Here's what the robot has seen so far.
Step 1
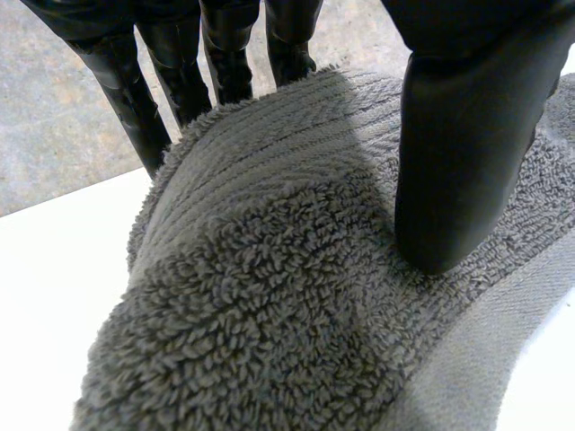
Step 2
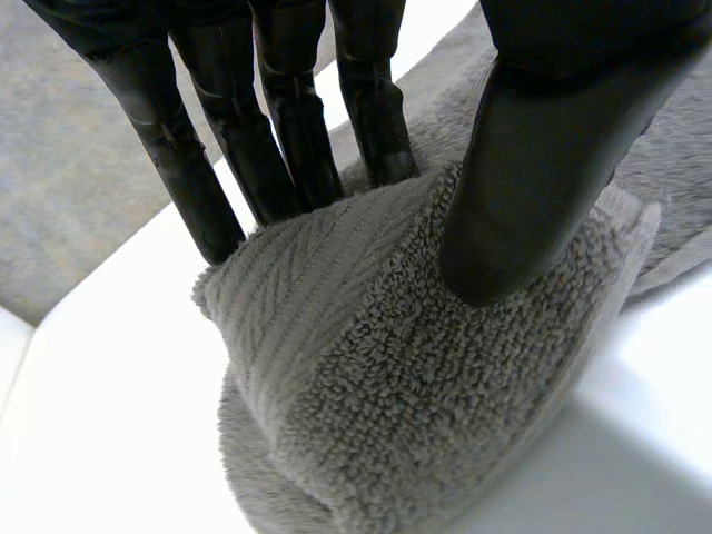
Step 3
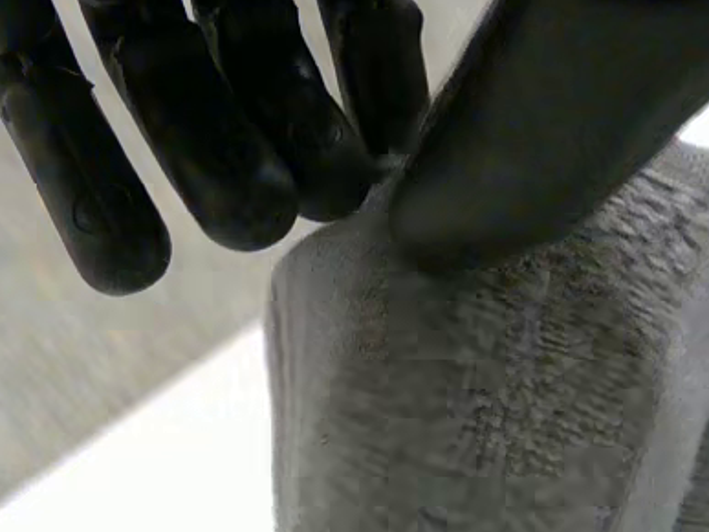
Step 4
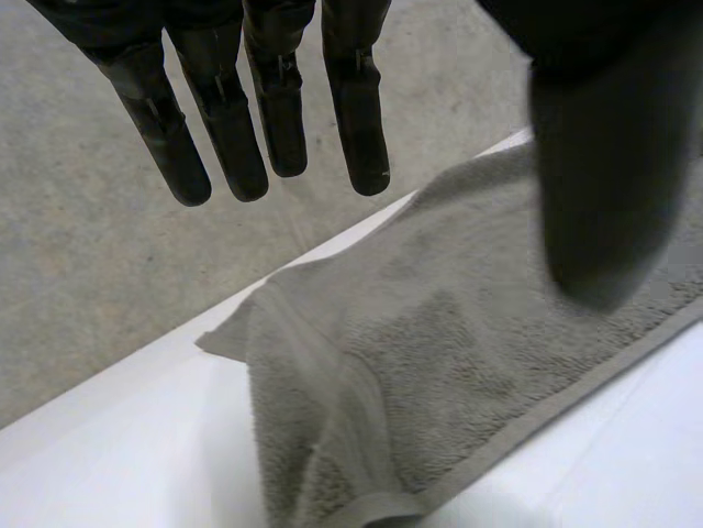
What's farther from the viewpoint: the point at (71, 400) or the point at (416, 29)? The point at (416, 29)
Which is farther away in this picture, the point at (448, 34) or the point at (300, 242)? The point at (448, 34)
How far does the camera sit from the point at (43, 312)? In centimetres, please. 51.9 cm
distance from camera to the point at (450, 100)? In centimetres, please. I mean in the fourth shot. 83.9 cm
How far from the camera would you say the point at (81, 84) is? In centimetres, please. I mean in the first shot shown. 55.5 cm
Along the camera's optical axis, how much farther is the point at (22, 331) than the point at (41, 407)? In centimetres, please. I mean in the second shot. 16.8 cm
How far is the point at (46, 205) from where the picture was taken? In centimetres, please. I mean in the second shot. 57.6 cm
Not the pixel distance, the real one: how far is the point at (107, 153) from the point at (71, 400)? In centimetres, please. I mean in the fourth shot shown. 30.4 cm
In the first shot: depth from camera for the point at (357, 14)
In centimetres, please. 72.3 cm
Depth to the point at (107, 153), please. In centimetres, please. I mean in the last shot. 54.5 cm
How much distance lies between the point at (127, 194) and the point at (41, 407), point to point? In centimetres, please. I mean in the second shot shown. 31.7 cm
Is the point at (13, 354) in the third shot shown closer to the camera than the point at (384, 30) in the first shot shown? Yes
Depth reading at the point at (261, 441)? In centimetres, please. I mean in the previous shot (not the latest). 49.6 cm
